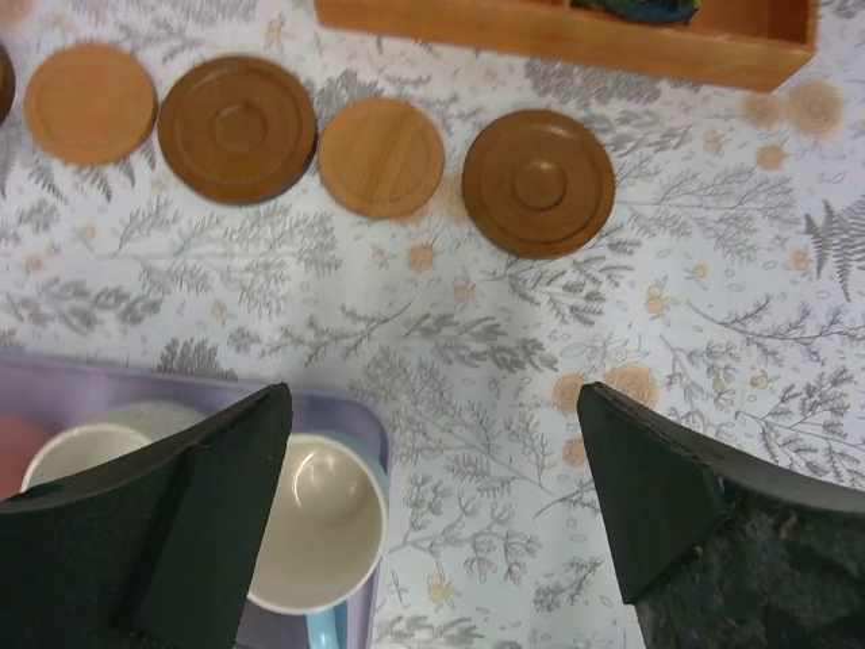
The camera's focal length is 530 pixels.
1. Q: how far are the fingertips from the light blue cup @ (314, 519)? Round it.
The gap from the gripper tips to the light blue cup @ (314, 519) is around 0.23 m.
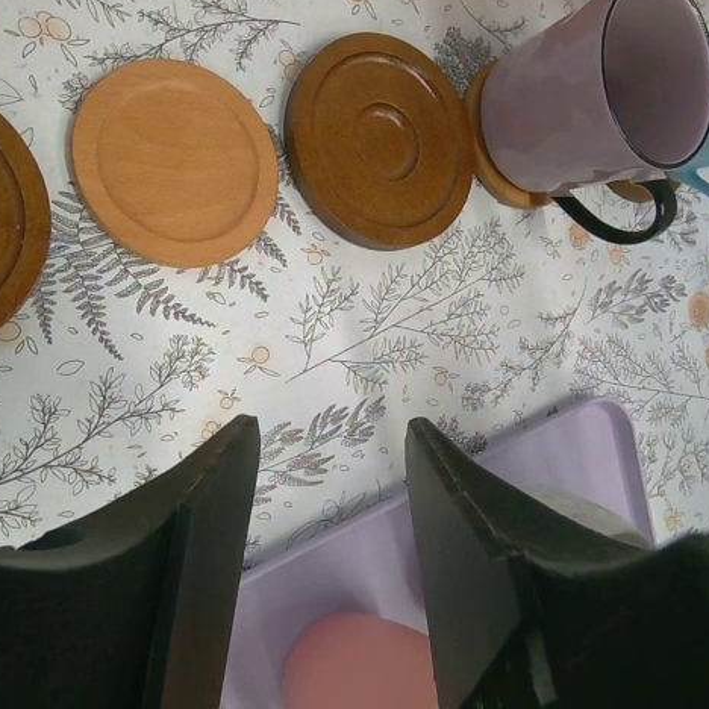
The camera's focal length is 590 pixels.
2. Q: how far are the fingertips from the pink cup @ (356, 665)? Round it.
The gap from the gripper tips to the pink cup @ (356, 665) is around 0.14 m.
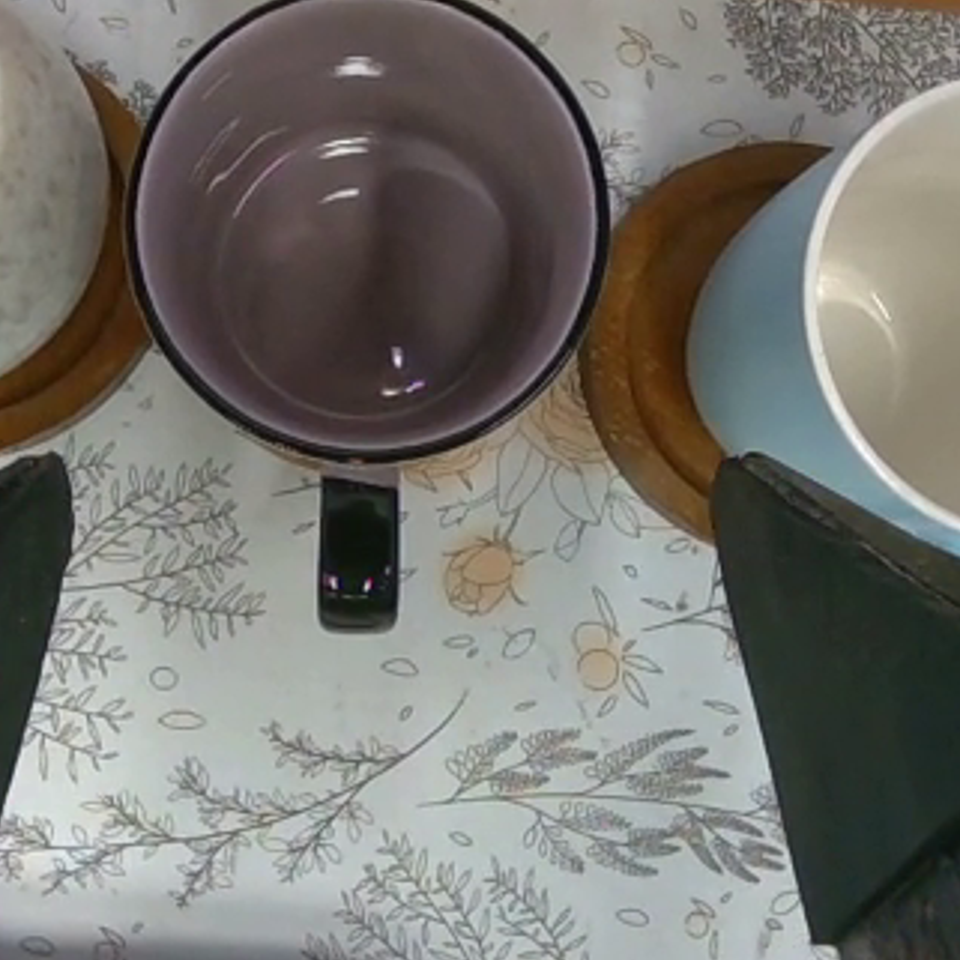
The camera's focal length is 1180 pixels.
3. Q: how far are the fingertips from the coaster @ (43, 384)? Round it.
The gap from the gripper tips to the coaster @ (43, 384) is around 0.16 m.
